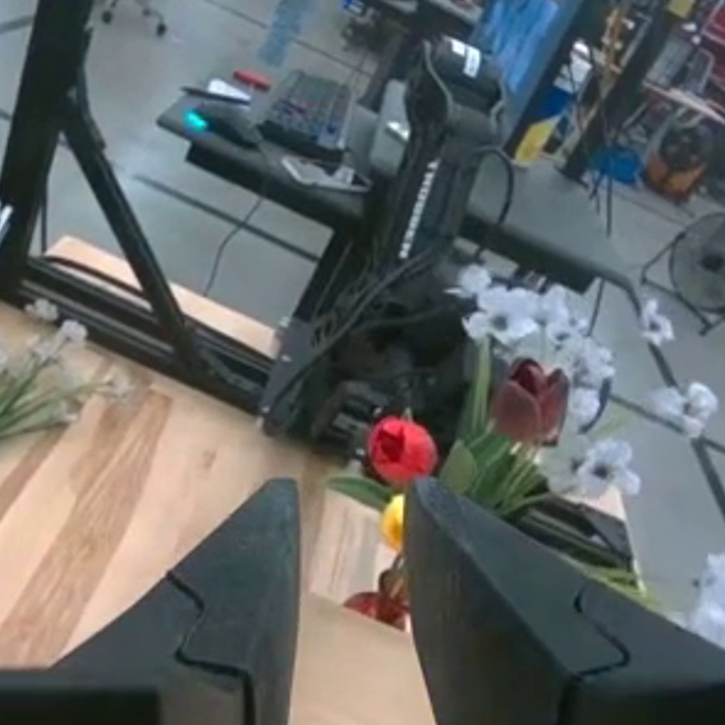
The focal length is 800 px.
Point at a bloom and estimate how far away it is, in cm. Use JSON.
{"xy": [401, 448], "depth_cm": 40.7}
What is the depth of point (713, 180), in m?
4.890
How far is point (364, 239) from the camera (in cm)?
129.1
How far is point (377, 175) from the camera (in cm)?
124.1
